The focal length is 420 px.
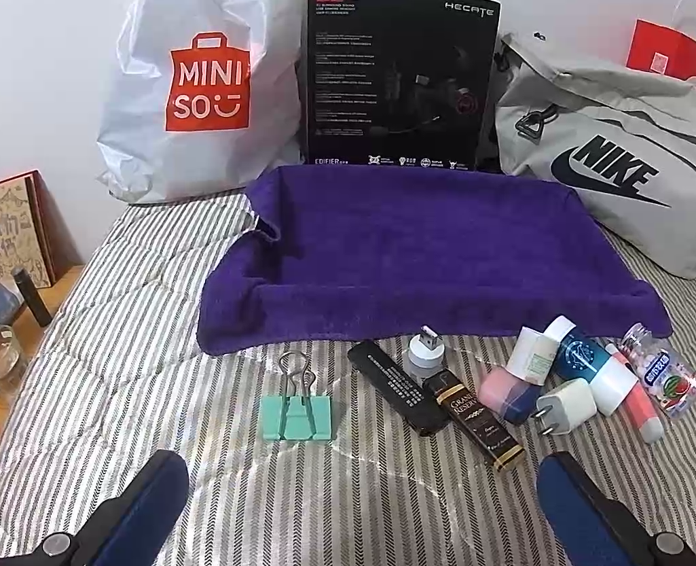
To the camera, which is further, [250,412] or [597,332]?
[597,332]

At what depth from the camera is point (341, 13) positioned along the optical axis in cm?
38.1

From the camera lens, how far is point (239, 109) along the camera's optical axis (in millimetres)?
383

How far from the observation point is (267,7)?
1.141ft

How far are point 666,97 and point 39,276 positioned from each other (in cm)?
99.2

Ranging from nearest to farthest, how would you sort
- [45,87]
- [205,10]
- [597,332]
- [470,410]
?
[470,410], [597,332], [205,10], [45,87]

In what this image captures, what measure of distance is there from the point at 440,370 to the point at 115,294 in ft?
0.944

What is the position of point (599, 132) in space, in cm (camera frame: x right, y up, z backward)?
(27.8, 17.8, -38.7)

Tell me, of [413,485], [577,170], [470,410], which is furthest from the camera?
[577,170]

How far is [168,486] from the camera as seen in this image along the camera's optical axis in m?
0.088

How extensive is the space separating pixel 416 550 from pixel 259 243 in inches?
9.68

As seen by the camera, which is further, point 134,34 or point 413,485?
point 134,34

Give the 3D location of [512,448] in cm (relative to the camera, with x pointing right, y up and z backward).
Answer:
(9.7, -9.5, -21.7)

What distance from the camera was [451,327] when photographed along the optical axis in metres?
0.293

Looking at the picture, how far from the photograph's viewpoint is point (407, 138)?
478 mm

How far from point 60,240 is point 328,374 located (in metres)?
0.669

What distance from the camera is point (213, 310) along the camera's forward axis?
0.266 metres

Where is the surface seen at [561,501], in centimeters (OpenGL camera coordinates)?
(5.4, -5.4, -8.5)

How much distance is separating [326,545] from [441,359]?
0.138m

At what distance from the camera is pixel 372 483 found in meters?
0.213

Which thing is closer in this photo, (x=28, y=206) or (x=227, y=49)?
(x=227, y=49)

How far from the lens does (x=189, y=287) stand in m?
0.343

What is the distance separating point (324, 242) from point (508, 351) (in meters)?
0.188
